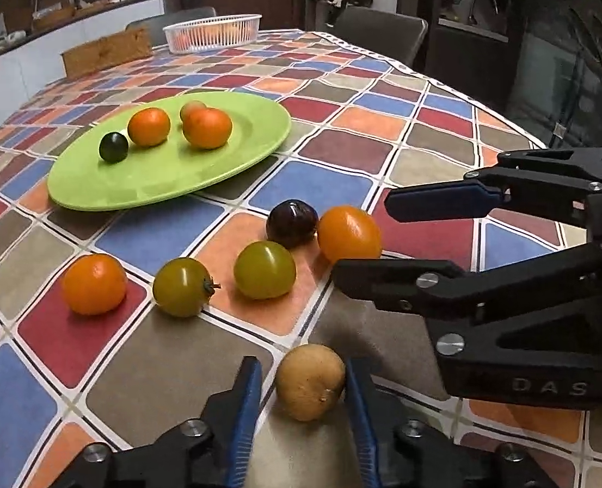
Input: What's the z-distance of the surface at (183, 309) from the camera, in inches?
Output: 5.4 inches.
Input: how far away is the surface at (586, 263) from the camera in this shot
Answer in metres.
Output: 0.067 metres.
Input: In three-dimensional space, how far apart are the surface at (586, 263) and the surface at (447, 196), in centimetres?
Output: 8.2 centimetres.
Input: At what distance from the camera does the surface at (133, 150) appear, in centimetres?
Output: 27.3 centimetres.
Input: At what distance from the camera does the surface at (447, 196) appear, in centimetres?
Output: 14.4 centimetres.
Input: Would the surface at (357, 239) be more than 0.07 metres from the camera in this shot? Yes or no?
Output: Yes.
